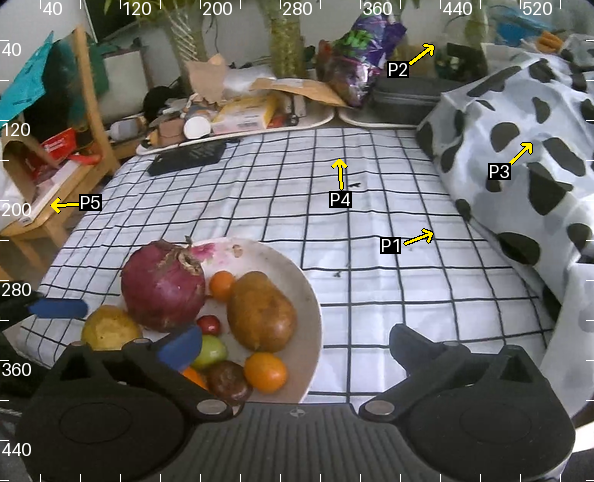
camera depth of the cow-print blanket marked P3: 10 in
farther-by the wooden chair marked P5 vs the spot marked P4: 7 in
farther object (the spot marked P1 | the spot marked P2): the spot marked P2
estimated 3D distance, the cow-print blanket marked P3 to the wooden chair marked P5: 42 in
